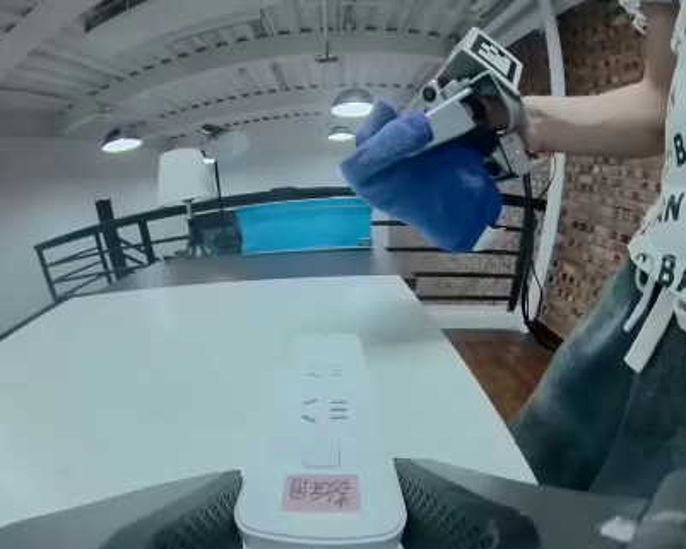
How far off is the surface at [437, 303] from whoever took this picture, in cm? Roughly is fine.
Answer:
196 centimetres
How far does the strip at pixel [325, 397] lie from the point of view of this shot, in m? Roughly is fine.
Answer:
0.13 metres
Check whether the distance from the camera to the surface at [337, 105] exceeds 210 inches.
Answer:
no
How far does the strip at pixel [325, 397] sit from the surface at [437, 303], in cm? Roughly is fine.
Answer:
198 centimetres
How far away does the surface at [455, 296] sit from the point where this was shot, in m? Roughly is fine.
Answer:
1.94 metres
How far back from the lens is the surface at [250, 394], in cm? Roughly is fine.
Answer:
19 centimetres
